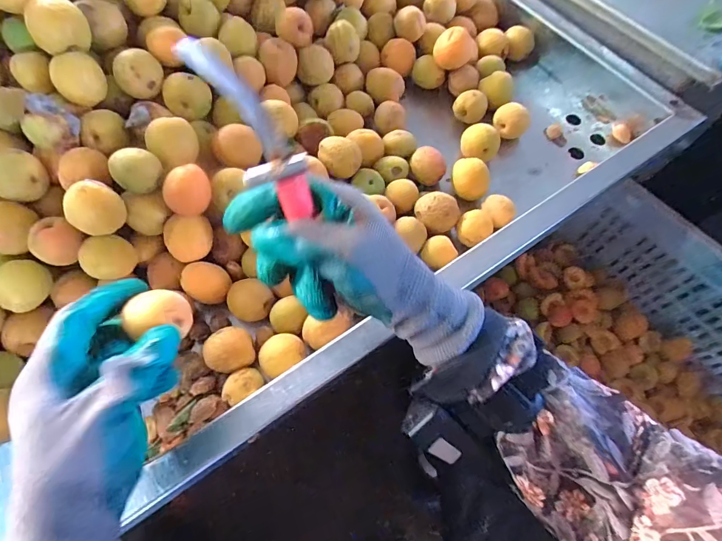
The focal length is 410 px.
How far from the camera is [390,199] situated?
420mm

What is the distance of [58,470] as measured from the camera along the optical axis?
195mm

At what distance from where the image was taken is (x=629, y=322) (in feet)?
2.149

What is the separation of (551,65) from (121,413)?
23.47 inches

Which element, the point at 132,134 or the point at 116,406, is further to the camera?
the point at 132,134

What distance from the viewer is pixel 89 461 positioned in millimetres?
202

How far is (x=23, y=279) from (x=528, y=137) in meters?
0.549

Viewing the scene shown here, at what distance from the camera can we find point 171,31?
0.379 meters

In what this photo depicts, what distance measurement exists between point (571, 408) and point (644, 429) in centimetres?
5.9

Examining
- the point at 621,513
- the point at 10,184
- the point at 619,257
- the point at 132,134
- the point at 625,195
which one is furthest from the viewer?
the point at 619,257

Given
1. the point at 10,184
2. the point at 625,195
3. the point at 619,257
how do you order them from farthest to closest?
the point at 619,257 > the point at 625,195 > the point at 10,184

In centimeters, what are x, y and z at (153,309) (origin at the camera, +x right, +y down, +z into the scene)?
(-13.1, 2.4, 25.8)

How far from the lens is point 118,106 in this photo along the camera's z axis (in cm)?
39.8

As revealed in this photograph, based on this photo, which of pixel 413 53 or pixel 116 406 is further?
pixel 413 53

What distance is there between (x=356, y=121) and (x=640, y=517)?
42.8 cm

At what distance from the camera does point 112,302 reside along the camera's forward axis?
26.0cm

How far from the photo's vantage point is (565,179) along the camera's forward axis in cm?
45.3

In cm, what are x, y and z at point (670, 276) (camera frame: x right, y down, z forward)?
(47.1, 1.0, 62.0)

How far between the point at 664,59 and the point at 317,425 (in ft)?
2.288

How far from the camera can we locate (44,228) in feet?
1.100

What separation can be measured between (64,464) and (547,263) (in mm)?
708

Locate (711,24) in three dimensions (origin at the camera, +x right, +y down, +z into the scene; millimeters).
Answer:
(493, -346, 571)

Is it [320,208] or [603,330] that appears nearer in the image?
[320,208]
